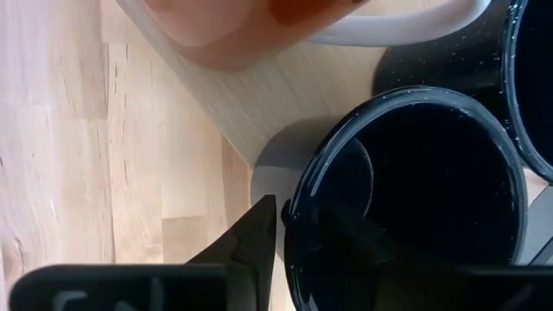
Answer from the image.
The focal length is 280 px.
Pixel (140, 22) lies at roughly 5.9 in from the camera.
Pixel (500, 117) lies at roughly 4.2 in from the camera.
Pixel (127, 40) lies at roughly 10.9 in from the camera.
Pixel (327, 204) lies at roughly 3.8 in from the camera.
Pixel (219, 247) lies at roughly 2.5 in from the camera.
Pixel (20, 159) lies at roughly 10.0 in from the camera.
